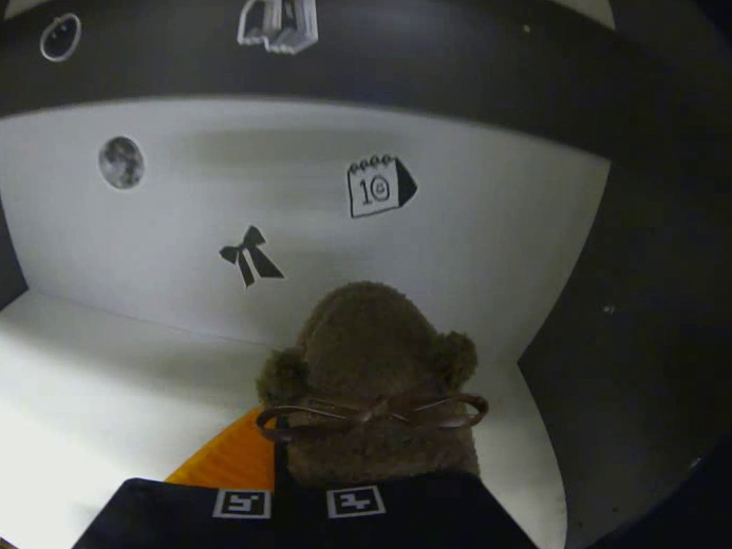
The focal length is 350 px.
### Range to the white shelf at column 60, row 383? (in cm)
15.7 cm

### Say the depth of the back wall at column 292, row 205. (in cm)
18.9 cm

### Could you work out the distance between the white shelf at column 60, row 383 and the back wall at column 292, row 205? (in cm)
23.0 cm

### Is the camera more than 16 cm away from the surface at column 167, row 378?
Yep

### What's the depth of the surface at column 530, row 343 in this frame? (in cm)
27.9 cm

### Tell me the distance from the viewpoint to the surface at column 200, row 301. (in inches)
8.8 in

